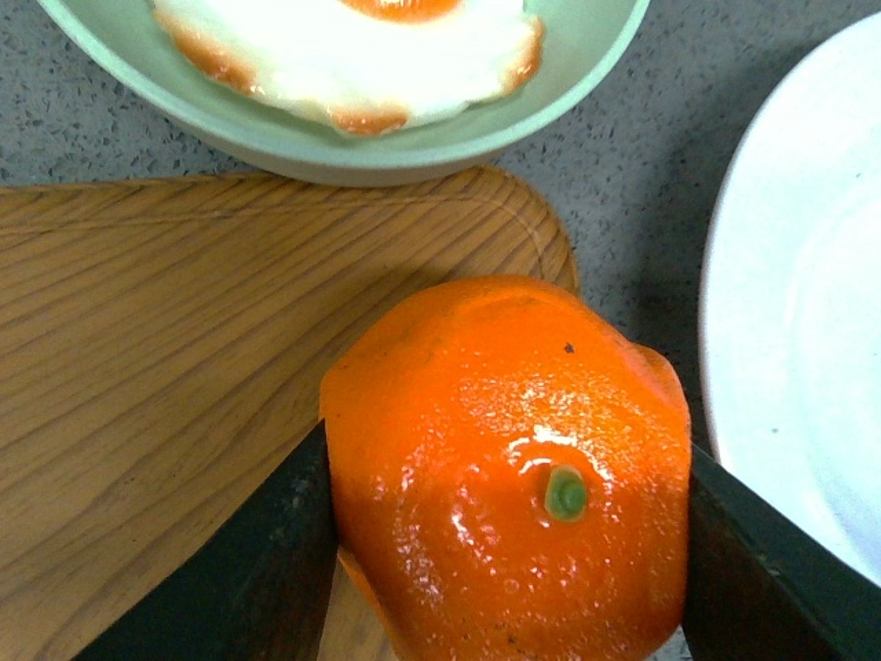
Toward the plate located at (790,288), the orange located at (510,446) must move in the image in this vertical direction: up.
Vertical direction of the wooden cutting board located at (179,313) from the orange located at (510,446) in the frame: up
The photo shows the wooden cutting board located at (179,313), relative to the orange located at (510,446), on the left.
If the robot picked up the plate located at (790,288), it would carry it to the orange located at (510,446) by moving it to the left in the frame.
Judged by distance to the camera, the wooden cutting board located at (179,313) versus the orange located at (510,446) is farther.
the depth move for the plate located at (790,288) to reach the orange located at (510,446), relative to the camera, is closer
